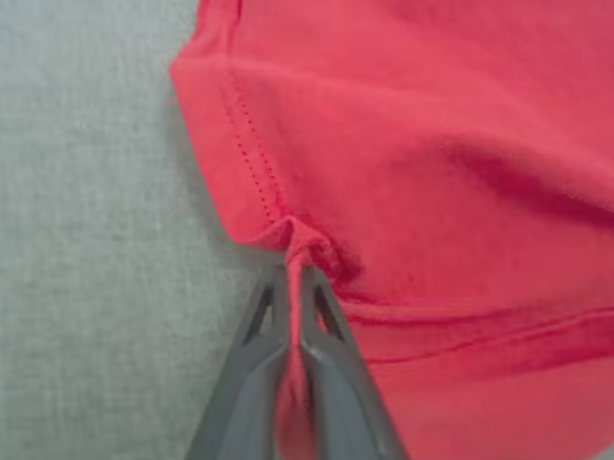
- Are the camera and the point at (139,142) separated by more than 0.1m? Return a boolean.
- True
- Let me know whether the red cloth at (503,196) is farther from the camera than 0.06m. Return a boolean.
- True
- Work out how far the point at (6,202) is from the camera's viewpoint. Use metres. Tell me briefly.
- Close to 0.111m.
